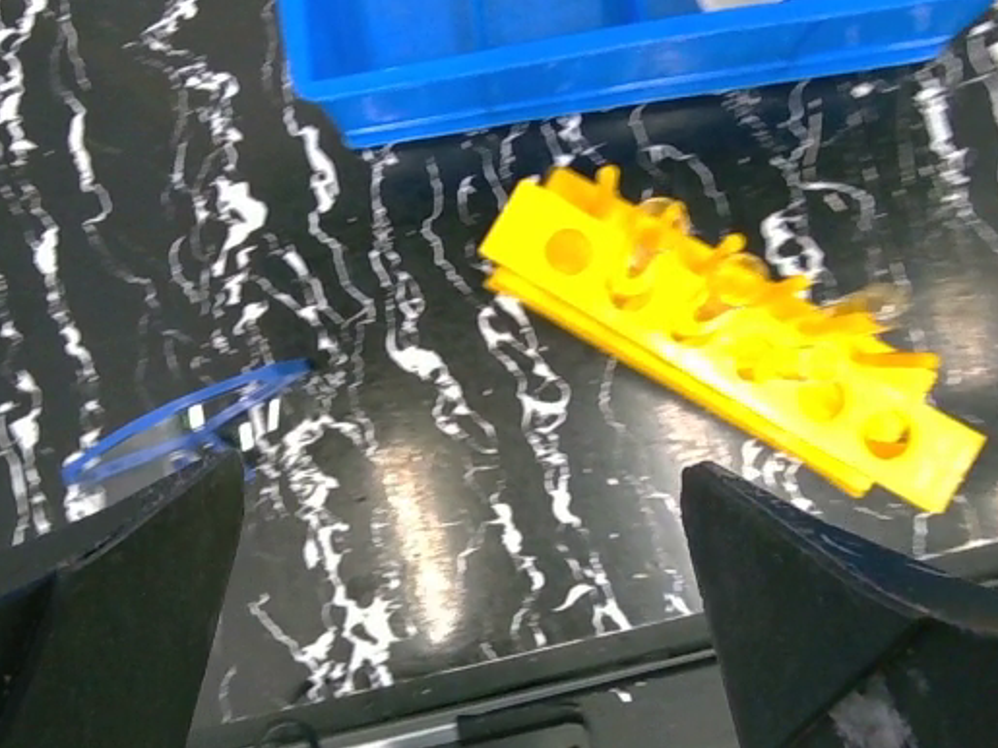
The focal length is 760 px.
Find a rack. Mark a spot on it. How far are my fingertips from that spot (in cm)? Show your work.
Where the fingertips would meet: pixel (465, 473), depth ≈ 14.9 cm
Rack: pixel (725, 320), depth ≈ 32.9 cm
Forward = object depth - fingertip depth = 32.9 - 14.9 = 18.0 cm
Right of the fingertips ≈ 11.1 cm
Down from the fingertips ≈ -4.3 cm
Distance = √(forward² + right² + down²) = √(18.0² + 11.1² + (-4.3)²) = 21.6 cm
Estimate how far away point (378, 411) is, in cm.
43.6
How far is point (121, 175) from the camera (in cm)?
45.7
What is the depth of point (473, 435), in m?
0.43
